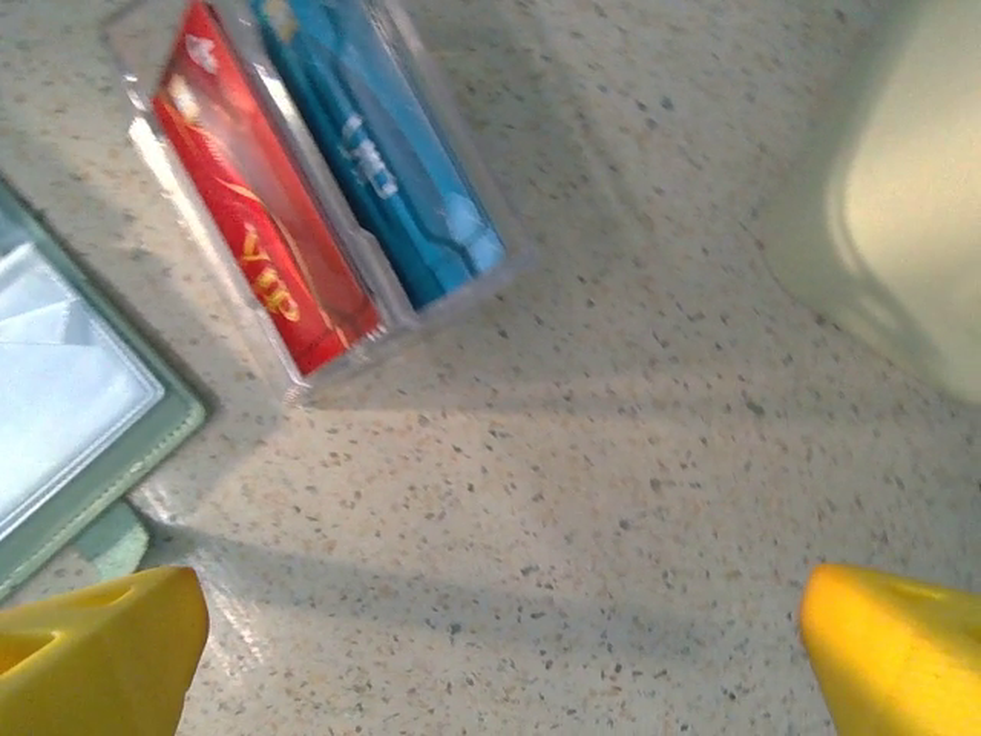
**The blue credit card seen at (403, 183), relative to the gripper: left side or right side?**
left

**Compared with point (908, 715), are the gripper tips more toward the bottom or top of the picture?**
top

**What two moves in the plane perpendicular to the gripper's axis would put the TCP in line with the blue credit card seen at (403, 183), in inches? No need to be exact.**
1 in left / 2 in up

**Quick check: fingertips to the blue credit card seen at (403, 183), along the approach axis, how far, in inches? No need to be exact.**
3 in

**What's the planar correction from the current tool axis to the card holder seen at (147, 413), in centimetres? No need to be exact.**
11 cm left / 2 cm down

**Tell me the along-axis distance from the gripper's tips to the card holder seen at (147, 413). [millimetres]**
92 mm

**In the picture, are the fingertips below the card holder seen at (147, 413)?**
yes

